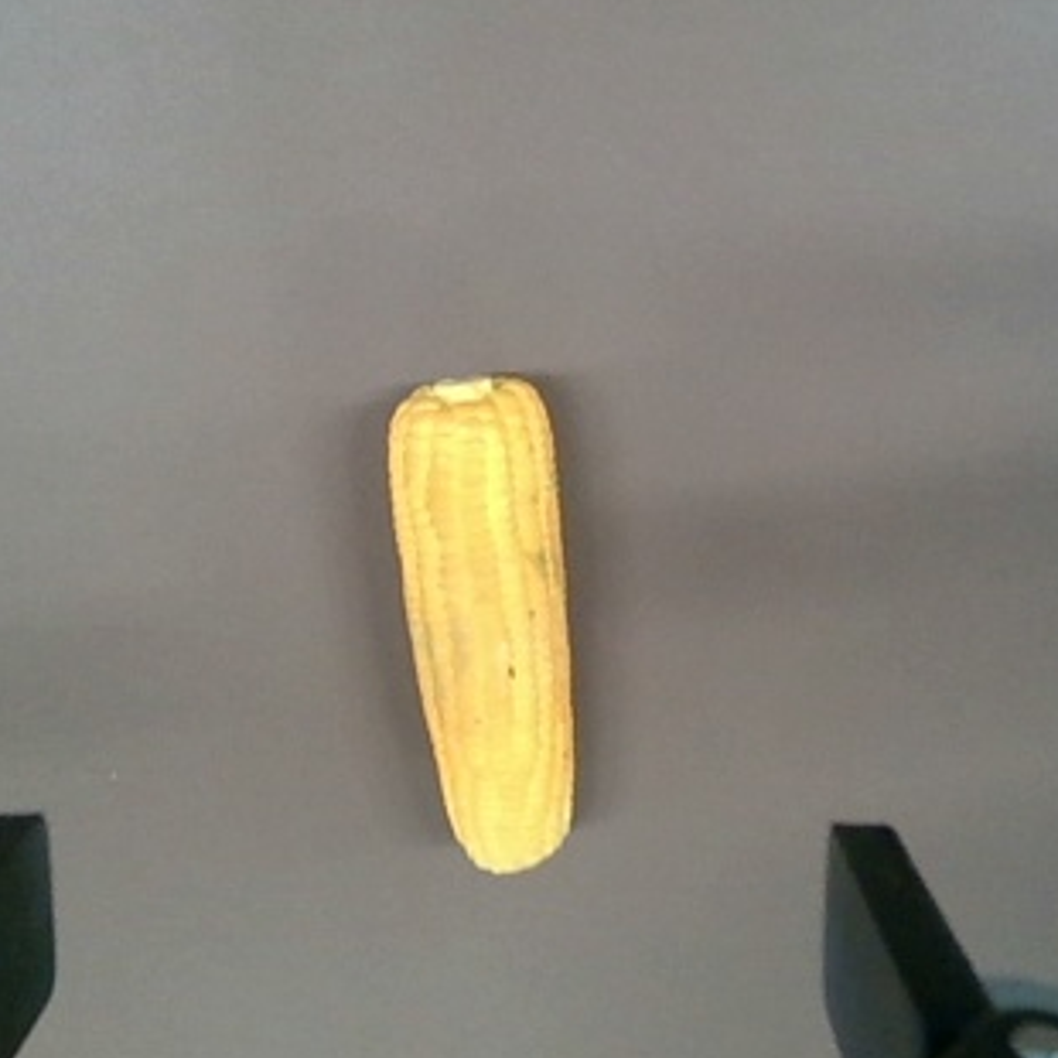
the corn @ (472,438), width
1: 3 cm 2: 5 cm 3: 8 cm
2
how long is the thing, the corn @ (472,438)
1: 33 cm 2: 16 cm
2
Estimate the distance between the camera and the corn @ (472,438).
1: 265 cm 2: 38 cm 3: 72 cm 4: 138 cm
2
